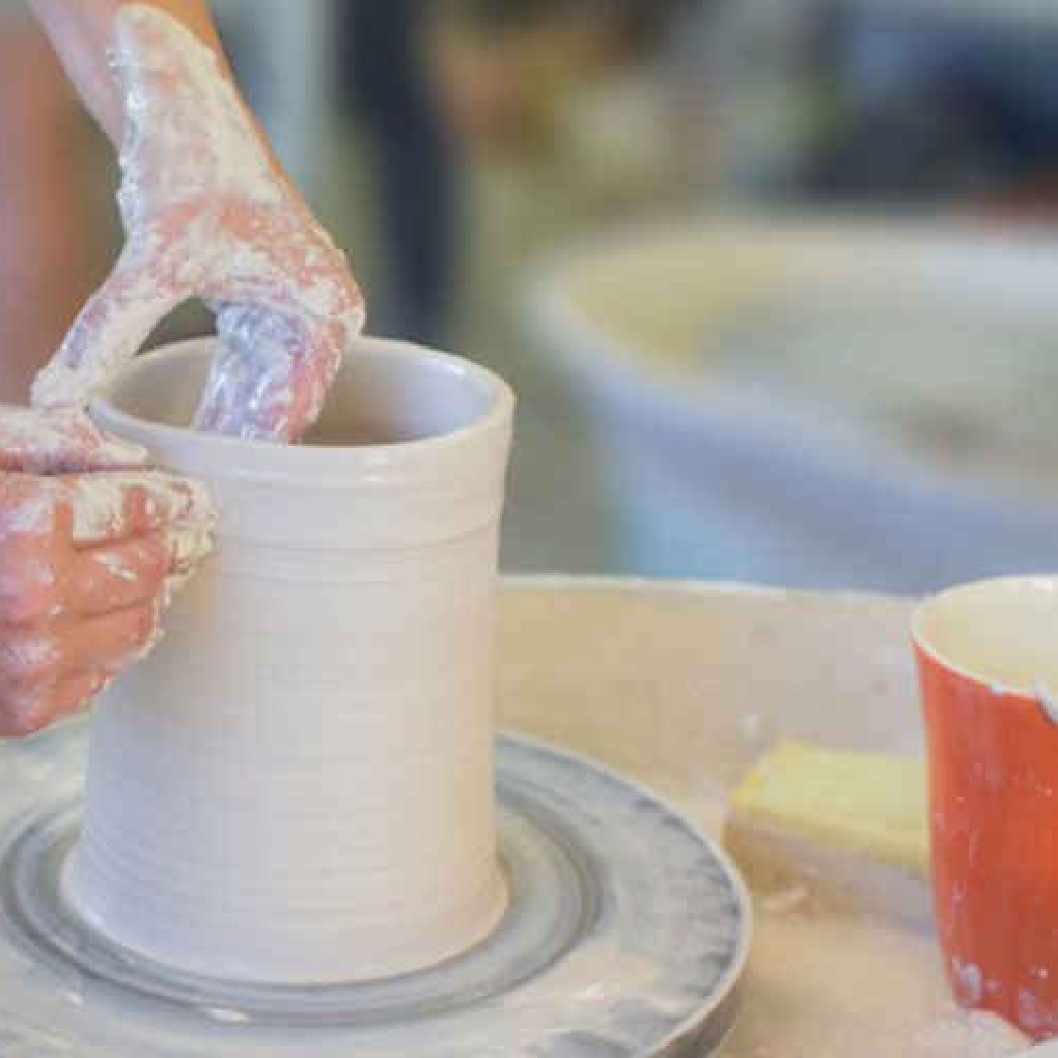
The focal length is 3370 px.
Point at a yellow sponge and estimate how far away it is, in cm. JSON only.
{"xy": [834, 830], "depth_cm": 111.5}
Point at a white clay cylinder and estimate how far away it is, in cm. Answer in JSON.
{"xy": [314, 687], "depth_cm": 99.7}
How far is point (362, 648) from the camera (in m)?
0.995
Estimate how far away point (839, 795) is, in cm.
113.7
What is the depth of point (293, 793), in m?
1.006
